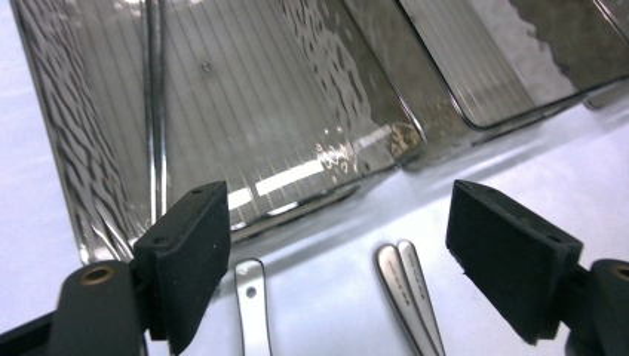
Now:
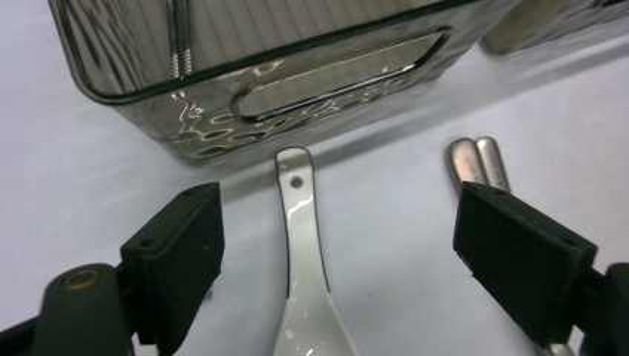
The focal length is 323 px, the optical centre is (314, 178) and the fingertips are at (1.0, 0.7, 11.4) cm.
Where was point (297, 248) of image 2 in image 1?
[251, 346]
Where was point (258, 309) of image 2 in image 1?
out of view
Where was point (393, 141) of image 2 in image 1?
[332, 248]
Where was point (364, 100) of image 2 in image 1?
[307, 214]
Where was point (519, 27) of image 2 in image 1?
[431, 152]
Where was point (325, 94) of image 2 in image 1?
[276, 211]
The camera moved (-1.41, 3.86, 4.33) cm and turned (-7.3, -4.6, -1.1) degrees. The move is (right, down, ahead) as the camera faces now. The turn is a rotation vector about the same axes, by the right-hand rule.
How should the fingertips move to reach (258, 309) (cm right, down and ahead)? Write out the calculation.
In image 1: out of view, so can't triangulate
Depth ≈ 14.5 cm
Right of the camera = (x - centre x) · depth / focal length = (258 - 314) · 14.5 / 323 = -2.5 cm
Down from the camera = (y - centre y) · depth / focal length = (309 - 178) · 14.5 / 323 = 5.9 cm
Offset = (right, down, depth) - fingertips = (-2.5, 5.9, 14.5) - (1.0, 0.7, 11.4) = (-3.5, 5.2, 3.1) cm
Between the fingers? no
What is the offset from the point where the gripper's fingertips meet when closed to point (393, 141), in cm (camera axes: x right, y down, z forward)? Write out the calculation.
In image 1: (332, 248)
Lens distortion: small
Corrected for the turn = (332, 248) rotated by (7.3, 4.6, 1.1) degrees = (357, 207)
Parallax in y = 207 - 141 = 66 px
Pixels from centre = 207 - 178 = 29 px
Depth = (focal length · move down - pixels from centre · move ahead) / parallax = (323 · 3.86 - 29 · 4.33) / 66 = (1246.78 - 125.57) / 66 = 1121.21 / 66 = 17.0 cm
Right of the camera = (x - centre x) · depth / focal length = (393 - 314) · 17.0 / 323 = 4.2 cm
Down from the camera = (y - centre y) · depth / focal length = (141 - 178) · 17.0 / 323 = -1.9 cm
Offset = (right, down, depth) - fingertips = (4.2, -1.9, 17.0) - (1.0, 0.7, 11.4) = (3.2, -2.6, 5.6) cm
Between the fingers? no
